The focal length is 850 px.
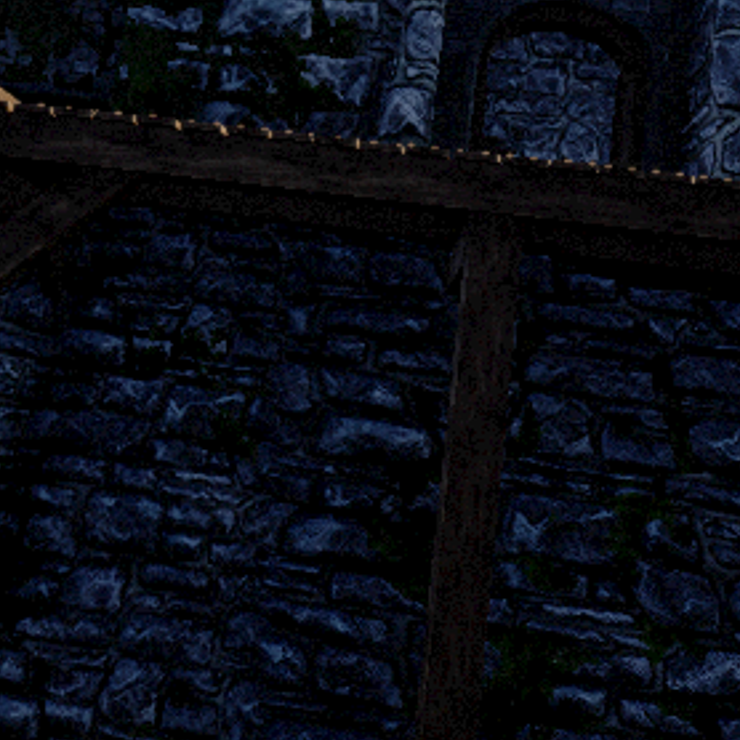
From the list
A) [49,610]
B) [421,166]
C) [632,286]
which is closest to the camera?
[421,166]

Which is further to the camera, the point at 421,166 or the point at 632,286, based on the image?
the point at 632,286

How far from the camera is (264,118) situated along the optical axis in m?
8.61

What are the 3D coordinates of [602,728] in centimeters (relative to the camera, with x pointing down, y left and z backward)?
(274, -183, -763)

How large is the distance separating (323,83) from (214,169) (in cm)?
334

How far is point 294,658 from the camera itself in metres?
7.62

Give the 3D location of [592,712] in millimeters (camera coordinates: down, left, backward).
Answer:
(2625, -1752, -7626)

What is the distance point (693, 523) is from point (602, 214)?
3.48 meters

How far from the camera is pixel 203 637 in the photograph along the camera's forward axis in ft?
25.2

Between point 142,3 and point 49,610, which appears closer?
point 49,610

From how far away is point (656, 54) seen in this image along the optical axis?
9223 millimetres

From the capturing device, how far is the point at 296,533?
25.5 feet

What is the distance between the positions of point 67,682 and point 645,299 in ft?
19.9

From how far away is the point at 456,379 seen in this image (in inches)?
226

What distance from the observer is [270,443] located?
8011 mm

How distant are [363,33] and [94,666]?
21.1 ft

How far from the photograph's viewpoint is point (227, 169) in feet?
18.8

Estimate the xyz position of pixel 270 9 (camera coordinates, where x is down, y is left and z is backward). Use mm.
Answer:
(-3899, 1077, -8612)

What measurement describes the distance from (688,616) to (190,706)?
13.7 feet

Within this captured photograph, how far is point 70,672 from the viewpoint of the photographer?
759 centimetres

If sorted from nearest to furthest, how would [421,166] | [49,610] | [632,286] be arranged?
[421,166]
[49,610]
[632,286]

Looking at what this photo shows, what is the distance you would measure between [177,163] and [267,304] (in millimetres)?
2617
